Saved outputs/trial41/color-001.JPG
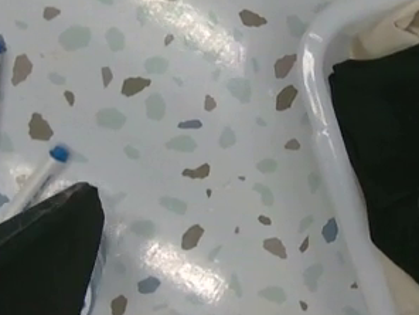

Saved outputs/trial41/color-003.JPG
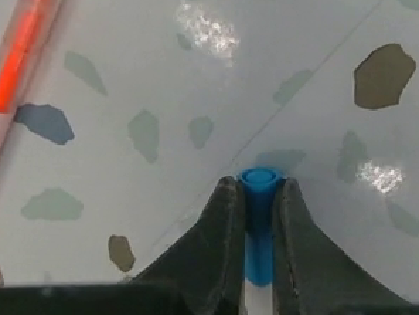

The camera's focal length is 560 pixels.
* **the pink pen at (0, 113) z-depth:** 15.9 centimeters.
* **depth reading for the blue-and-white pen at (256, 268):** 15.7 centimeters.
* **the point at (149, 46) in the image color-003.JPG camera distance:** 15.0 centimeters.
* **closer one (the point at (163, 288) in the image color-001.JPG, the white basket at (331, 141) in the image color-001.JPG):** The white basket at (331, 141) in the image color-001.JPG.
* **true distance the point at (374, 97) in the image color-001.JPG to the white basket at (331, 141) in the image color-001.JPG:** 3.3 centimeters.
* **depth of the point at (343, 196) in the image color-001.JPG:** 29.8 centimeters.
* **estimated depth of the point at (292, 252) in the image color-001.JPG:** 41.4 centimeters.
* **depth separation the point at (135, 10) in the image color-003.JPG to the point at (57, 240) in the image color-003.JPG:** 3.8 centimeters.
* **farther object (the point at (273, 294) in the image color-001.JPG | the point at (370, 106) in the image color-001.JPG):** The point at (273, 294) in the image color-001.JPG.
